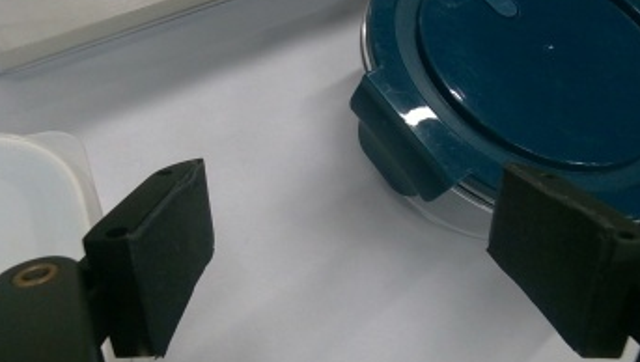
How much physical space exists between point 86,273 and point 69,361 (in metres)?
0.02

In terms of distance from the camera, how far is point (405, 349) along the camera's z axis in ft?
0.55

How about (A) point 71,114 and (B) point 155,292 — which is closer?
(B) point 155,292

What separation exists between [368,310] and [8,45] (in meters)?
0.20

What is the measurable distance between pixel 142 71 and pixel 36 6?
5.7 centimetres

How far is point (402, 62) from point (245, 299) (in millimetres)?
112

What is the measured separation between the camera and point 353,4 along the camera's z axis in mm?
262

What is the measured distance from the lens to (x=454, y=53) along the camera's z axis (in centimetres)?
15.2

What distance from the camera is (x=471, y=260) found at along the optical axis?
19.3 centimetres

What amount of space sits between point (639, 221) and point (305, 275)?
0.411 ft

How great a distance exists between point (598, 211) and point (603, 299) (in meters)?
0.02

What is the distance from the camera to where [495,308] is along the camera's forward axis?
18.3 cm

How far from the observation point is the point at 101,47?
21.5cm

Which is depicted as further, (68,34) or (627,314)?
(68,34)

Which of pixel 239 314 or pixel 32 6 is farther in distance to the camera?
pixel 32 6

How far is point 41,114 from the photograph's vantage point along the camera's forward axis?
19.2cm

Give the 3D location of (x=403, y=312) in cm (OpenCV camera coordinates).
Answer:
(3.7, 5.8, 17.6)

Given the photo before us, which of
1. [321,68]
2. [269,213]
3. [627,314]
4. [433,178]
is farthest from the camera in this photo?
[321,68]

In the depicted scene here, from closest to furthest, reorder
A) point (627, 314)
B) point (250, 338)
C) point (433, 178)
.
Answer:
1. point (627, 314)
2. point (433, 178)
3. point (250, 338)

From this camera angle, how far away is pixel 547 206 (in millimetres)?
85

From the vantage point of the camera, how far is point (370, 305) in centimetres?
17.5

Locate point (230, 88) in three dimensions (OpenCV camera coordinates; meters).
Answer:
(-0.047, -0.049, 0.216)

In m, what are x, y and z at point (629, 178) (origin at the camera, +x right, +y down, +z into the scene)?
(0.110, -0.001, 0.142)
